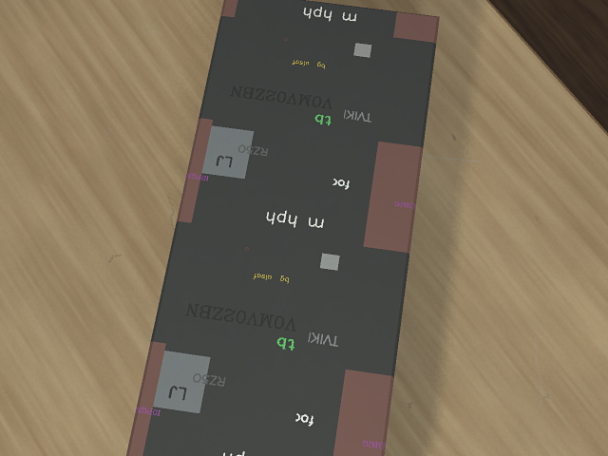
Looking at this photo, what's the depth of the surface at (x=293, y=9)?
345 mm.

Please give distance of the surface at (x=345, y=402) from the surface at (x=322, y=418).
It's about 7 mm.

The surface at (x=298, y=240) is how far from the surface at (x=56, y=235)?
Approximately 135 mm.

